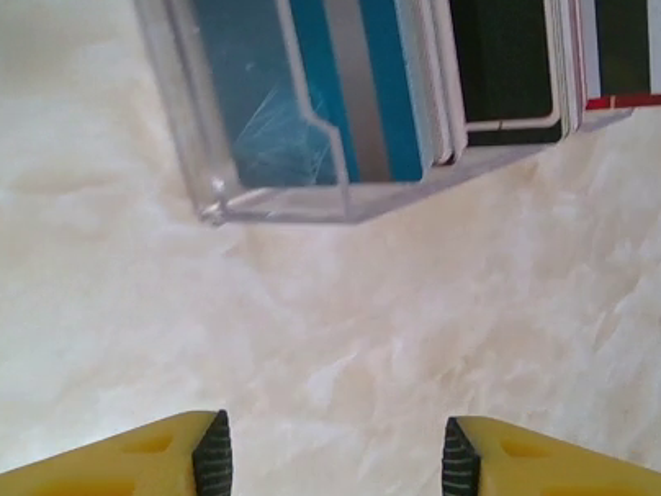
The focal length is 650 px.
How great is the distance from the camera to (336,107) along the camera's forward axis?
0.492 feet

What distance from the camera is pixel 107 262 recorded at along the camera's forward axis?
16.6cm

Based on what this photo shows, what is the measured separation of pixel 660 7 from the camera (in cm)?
16.0

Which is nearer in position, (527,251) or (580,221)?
(527,251)

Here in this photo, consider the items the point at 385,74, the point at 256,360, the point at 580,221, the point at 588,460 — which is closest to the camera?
the point at 588,460

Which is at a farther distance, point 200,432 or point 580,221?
point 580,221

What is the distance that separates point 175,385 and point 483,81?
0.118 metres

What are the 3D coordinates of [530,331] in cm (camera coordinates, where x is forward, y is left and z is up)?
(29.2, -9.0, -3.7)

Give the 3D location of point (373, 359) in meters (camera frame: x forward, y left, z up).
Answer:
(0.234, -0.016, -0.040)

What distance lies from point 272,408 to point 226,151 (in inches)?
3.36

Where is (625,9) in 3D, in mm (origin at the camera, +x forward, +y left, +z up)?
(160, -76, 61)

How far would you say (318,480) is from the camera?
0.228m

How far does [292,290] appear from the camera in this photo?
20.5 centimetres

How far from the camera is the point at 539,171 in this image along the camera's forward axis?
0.898 ft

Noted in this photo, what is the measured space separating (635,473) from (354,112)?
9.9cm

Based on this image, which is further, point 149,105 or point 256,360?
point 256,360

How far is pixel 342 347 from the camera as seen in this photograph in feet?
0.732

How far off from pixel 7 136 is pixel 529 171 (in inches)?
7.88

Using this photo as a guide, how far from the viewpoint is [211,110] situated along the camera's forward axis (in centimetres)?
17.1

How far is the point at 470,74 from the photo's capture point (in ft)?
0.509

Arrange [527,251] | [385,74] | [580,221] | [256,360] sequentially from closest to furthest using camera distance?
[385,74]
[256,360]
[527,251]
[580,221]

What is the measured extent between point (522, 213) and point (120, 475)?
9.01 inches
